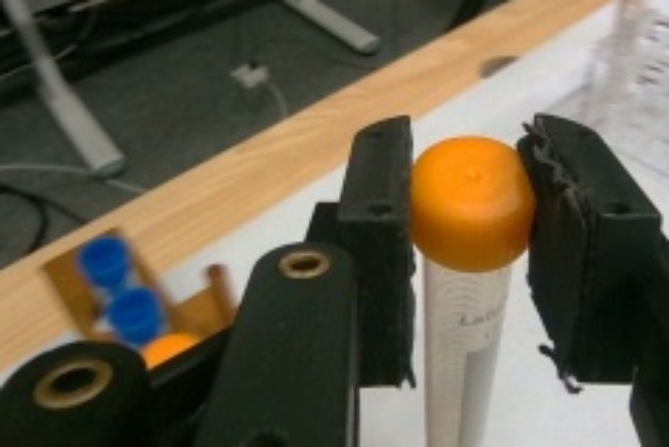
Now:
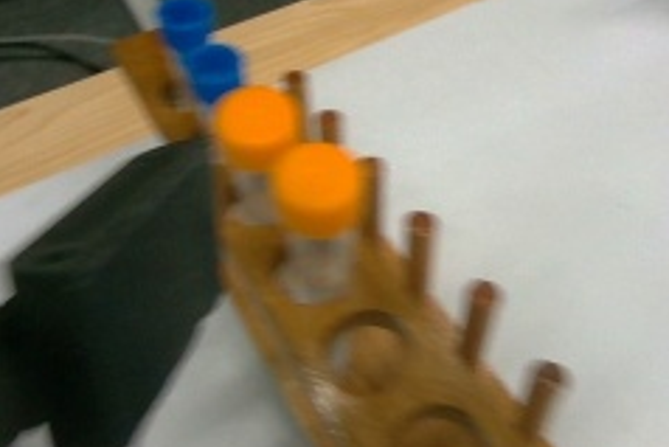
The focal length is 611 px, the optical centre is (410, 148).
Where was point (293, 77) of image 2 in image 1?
[215, 269]
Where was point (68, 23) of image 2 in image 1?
[2, 153]
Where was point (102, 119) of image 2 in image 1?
[41, 302]
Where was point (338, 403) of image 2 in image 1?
out of view
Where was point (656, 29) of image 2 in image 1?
hidden
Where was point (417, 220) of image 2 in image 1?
hidden
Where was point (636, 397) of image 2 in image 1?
out of view
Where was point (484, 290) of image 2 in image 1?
out of view
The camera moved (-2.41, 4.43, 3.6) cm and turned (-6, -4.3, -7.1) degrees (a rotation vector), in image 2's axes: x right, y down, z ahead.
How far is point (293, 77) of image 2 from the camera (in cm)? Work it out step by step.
In image 1: (215, 269)
Lens distortion: small
Corrected for the turn = (215, 269) rotated by (6, 4.3, 7.1) degrees = (258, 181)
Disparity in y = 181 - 77 = 104 px
Pixels from centre = 181 - 148 = 33 px
Depth = (focal length · move down - pixels from centre · move ahead) / disparity = (611 · 4.43 - 33 · 3.6) / 104 = (2706.73 - 118.8) / 104 = 2587.93 / 104 = 24.9 cm
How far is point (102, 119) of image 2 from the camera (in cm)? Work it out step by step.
In image 1: (41, 302)
Lens distortion: small
Corrected for the turn = (41, 302) rotated by (6, 4.3, 7.1) degrees = (95, 190)
Disparity in y = 190 - 119 = 71 px
Pixels from centre = 190 - 148 = 42 px
Depth = (focal length · move down - pixels from centre · move ahead) / disparity = (611 · 4.43 - 42 · 3.6) / 71 = (2706.73 - 151.2) / 71 = 2555.53 / 71 = 36.0 cm
